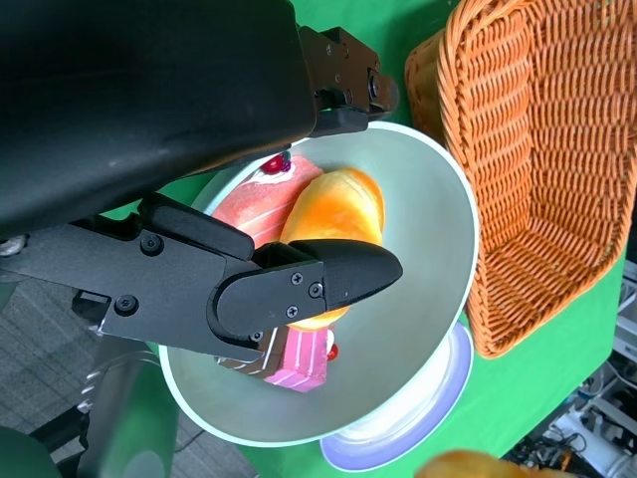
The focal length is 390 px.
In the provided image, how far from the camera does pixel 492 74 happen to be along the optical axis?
0.316 meters

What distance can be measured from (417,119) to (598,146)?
0.173 m

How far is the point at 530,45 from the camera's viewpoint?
0.324 metres

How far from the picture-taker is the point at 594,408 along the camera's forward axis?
2764 mm

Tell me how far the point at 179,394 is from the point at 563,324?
1.930 feet

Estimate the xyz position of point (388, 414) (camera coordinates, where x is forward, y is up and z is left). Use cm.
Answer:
(44.4, -19.9, -7.2)

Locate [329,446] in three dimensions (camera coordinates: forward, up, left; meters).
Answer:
(0.390, -0.207, -0.005)

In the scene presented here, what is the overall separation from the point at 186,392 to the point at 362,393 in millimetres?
132

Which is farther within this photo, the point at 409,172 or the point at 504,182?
the point at 504,182

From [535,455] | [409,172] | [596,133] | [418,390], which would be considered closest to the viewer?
[409,172]

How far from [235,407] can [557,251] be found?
348 mm

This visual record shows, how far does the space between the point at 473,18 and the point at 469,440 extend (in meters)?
0.588

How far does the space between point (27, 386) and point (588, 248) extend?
121.2cm

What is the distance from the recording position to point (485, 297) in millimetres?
298

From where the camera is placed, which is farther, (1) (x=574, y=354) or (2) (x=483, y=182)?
(1) (x=574, y=354)

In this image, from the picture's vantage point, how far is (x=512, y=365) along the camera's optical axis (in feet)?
1.829

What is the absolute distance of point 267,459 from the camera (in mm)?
398

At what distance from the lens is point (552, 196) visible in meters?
0.389

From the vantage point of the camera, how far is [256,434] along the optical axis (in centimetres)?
23.1

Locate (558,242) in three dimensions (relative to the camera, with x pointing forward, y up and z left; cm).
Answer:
(40.2, -0.3, -24.2)

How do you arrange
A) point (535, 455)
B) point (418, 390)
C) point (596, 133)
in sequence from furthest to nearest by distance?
point (535, 455) → point (418, 390) → point (596, 133)

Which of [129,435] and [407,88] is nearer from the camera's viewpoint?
[407,88]

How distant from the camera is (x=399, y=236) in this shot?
0.977ft
